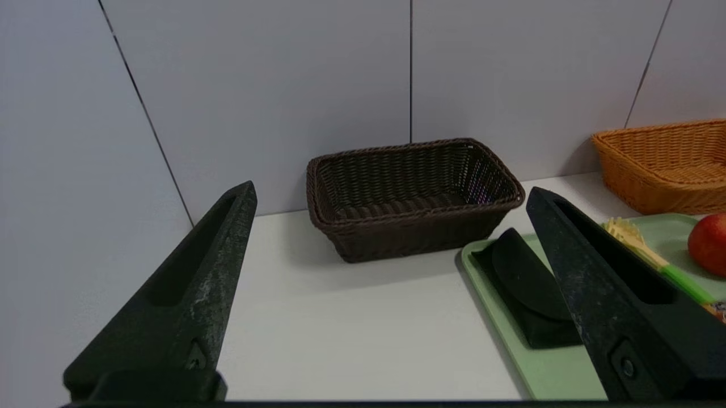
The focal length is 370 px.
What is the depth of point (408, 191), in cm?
65.5
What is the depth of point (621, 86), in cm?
61.8
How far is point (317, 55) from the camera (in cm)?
53.1
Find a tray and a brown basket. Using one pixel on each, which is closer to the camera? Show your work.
Tray: pixel (558, 373), depth ≈ 38.6 cm
Brown basket: pixel (420, 197), depth ≈ 66.1 cm
Depths: 38.6 < 66.1
Closer to the camera: tray
